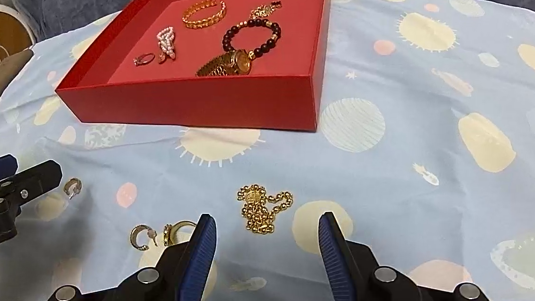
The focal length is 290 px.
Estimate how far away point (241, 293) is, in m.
0.143
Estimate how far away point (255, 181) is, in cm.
18.4
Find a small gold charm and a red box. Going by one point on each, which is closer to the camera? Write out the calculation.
Small gold charm: pixel (259, 217), depth ≈ 16.9 cm
Red box: pixel (103, 89), depth ≈ 20.4 cm
Depths: 16.9 < 20.4
Answer: small gold charm
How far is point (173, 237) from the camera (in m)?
0.169
